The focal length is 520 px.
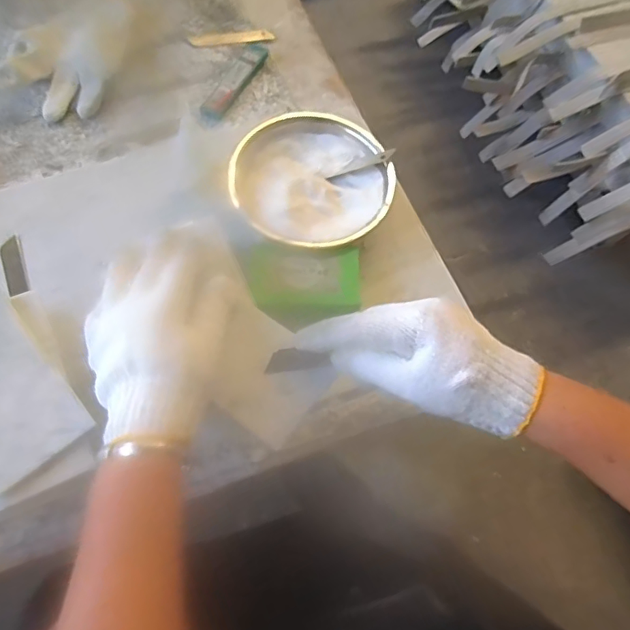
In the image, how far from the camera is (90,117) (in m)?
0.540

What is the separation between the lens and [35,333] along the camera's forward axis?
0.387 meters

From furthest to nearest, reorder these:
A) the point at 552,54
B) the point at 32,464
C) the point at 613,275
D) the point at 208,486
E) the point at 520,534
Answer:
the point at 613,275 → the point at 552,54 → the point at 520,534 → the point at 208,486 → the point at 32,464

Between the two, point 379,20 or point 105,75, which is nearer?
point 105,75

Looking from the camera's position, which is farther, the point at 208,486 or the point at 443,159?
the point at 443,159

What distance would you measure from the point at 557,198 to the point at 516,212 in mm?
104

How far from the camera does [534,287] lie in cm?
151.3

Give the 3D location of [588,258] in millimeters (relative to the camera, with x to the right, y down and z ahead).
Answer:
(775, -161, 1539)

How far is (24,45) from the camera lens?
1.762 ft

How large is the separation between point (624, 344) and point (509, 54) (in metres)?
0.871

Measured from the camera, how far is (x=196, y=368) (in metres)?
0.345

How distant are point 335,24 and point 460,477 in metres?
1.456

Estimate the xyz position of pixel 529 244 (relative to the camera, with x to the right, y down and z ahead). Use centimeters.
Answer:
(59.4, -19.7, 149.6)

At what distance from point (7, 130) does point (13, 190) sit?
0.085 metres

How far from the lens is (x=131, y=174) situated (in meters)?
0.497

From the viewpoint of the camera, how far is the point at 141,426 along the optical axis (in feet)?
1.023

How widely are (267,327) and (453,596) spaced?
33.9 cm

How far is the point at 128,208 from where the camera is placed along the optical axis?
48.9 cm

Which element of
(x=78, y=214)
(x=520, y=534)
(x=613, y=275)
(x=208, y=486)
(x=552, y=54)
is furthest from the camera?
(x=613, y=275)

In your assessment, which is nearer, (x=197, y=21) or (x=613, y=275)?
(x=197, y=21)

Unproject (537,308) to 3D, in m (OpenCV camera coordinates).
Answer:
(0.621, -0.019, 1.508)

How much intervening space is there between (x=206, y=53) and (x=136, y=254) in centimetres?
30.5

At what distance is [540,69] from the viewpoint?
57.97 inches
